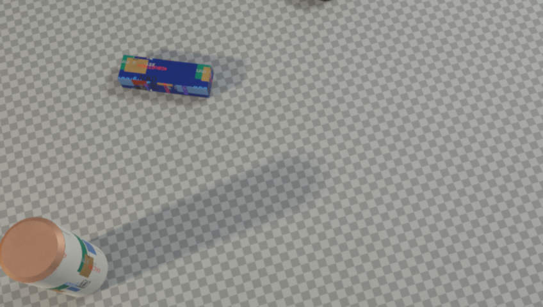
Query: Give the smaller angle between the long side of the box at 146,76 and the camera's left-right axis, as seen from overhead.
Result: 8 degrees
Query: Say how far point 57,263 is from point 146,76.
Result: 24.5 cm
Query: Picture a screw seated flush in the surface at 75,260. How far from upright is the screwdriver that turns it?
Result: 90 degrees
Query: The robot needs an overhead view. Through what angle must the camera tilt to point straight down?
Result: 19 degrees
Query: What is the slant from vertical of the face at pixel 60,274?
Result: 0 degrees
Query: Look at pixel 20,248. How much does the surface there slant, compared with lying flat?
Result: 0 degrees
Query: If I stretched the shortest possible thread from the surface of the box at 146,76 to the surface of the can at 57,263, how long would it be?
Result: 17.9 cm
